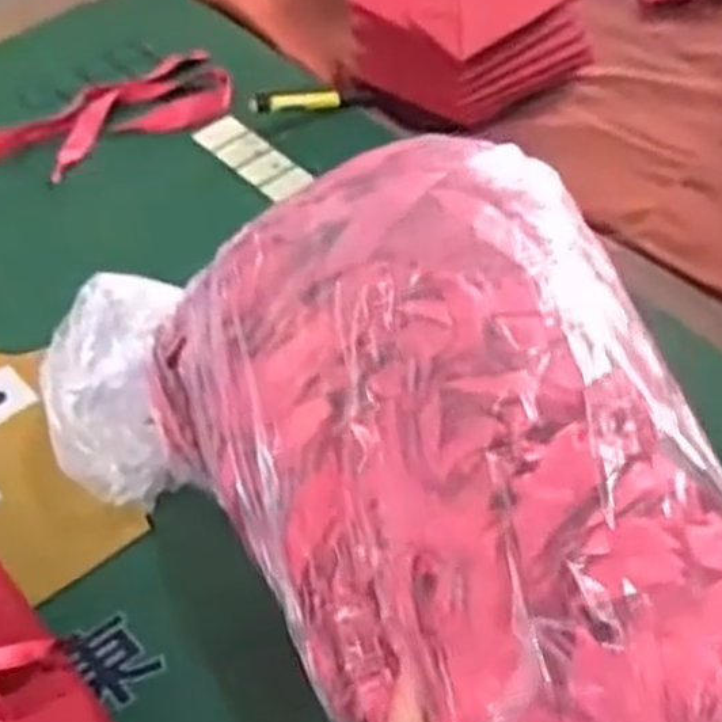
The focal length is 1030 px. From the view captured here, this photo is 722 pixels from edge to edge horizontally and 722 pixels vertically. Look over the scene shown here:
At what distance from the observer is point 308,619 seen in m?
0.495

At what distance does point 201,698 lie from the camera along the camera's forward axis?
0.568 m

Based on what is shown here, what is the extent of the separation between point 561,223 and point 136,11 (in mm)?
564

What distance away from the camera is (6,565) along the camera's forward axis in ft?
2.082

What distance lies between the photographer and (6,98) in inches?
37.82

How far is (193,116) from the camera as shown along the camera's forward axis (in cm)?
91.2

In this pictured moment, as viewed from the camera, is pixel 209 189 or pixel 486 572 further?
pixel 209 189

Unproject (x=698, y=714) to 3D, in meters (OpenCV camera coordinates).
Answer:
(0.140, 0.147, 0.399)

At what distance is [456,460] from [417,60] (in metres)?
0.468

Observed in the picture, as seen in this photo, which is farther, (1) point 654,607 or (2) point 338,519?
(2) point 338,519

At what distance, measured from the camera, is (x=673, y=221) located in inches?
29.81

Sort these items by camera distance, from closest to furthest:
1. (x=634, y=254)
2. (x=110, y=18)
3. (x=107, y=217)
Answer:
1. (x=634, y=254)
2. (x=107, y=217)
3. (x=110, y=18)

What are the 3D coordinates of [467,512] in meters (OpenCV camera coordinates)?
(0.049, 0.070, 0.469)

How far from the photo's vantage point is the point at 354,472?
0.501 m

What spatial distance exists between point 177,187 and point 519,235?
0.373 metres

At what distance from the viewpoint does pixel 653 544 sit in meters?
0.445

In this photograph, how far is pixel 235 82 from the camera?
3.062ft

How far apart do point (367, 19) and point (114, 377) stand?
0.409m

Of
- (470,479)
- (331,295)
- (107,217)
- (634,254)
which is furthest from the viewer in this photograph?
(107,217)

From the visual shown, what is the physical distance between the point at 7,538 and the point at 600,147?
1.728 feet

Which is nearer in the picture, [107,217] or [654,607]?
[654,607]

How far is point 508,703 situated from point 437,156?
33.8 cm

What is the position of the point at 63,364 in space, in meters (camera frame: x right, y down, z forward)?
(-0.175, 0.007, 0.669)
